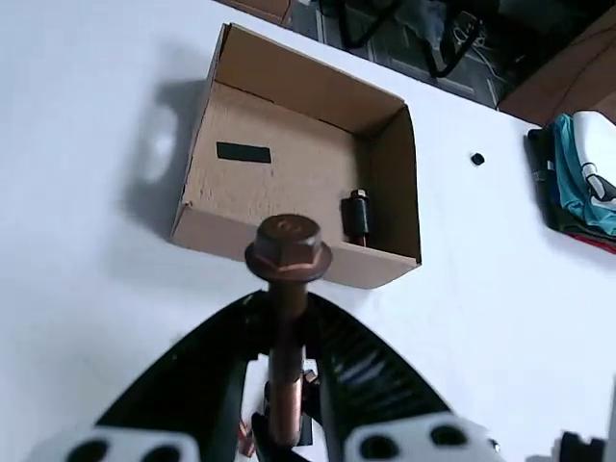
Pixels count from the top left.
[request] What's the range from the camera to point x=403, y=60?
[reply] Approx. 200.2 cm
[request] Estimate depth: point x=538, y=424.
[reply] Approx. 41.9 cm
[request] How far is point x=561, y=100 from where the picture was taken?
[reply] Approx. 194.5 cm
[request] If I'm looking through this camera, how far away is point x=358, y=371?
[reply] Approx. 9.6 cm
